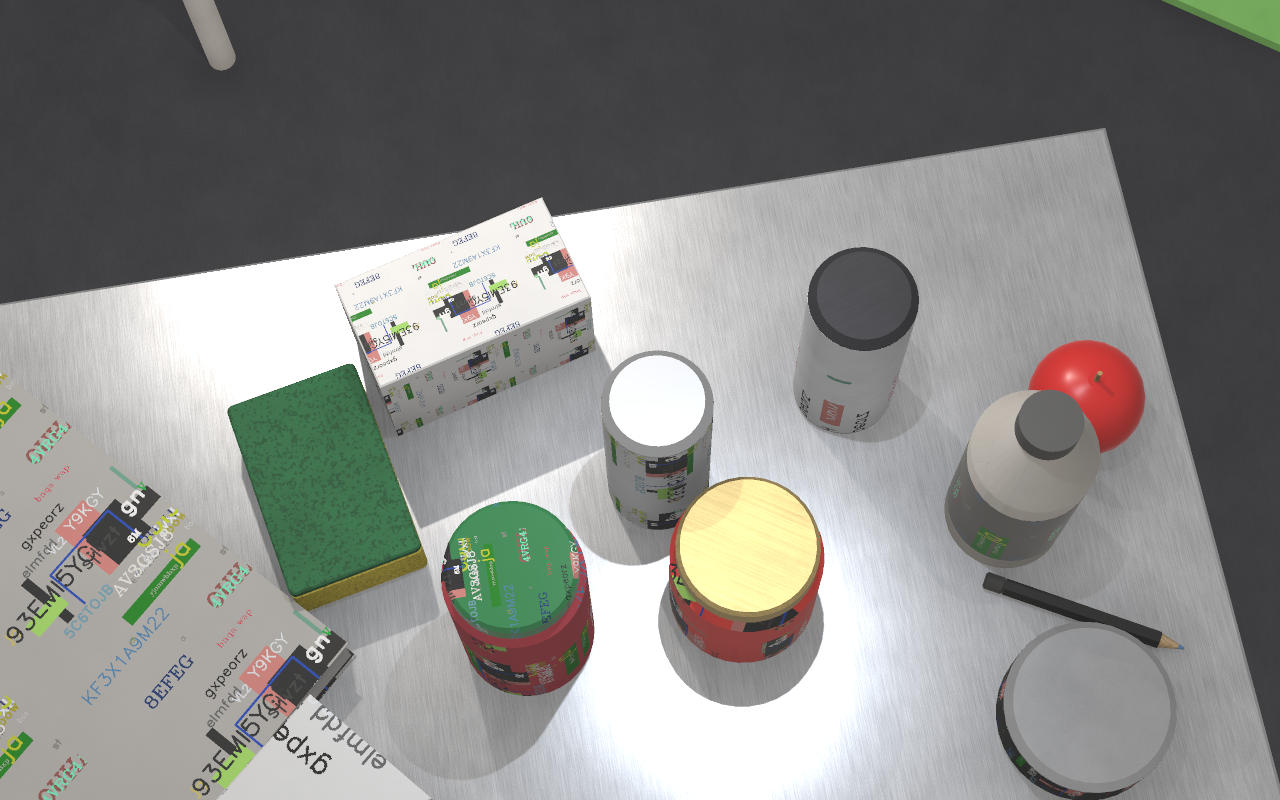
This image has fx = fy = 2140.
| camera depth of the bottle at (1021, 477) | 100 centimeters |
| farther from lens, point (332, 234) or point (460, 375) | Point (332, 234) |
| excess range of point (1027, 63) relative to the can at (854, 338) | 117 centimeters |
